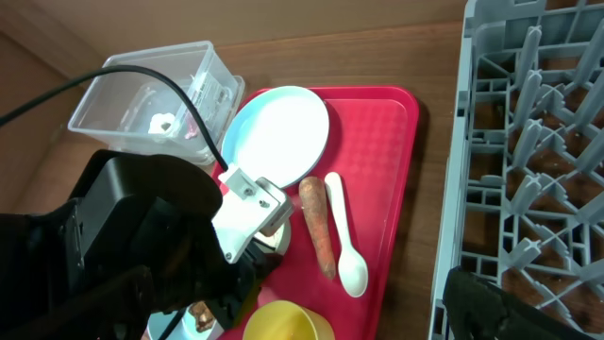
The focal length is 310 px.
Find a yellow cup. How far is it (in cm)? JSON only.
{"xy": [281, 321], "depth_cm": 31.1}
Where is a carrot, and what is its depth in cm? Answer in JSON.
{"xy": [313, 196], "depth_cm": 38.3}
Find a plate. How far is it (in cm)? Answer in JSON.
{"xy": [277, 132], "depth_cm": 49.0}
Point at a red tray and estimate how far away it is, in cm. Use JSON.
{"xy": [374, 112], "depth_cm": 43.4}
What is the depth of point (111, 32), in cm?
75.8
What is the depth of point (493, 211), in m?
0.313
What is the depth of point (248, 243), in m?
0.294
